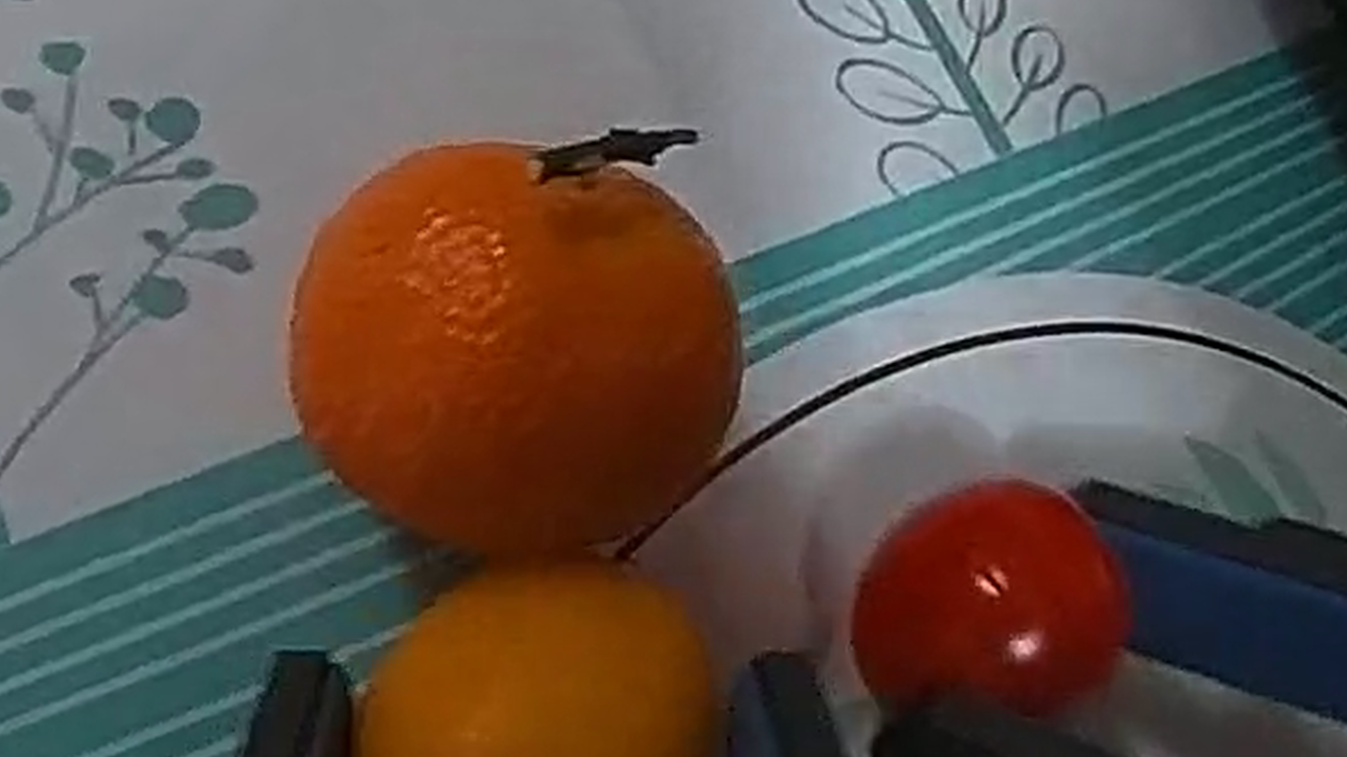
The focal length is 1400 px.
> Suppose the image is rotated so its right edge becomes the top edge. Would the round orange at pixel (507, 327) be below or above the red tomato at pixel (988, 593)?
below
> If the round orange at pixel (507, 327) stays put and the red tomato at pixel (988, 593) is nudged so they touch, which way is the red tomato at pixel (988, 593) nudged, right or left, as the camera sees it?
left
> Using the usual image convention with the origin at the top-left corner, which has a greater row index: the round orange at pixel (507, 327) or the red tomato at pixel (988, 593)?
the red tomato
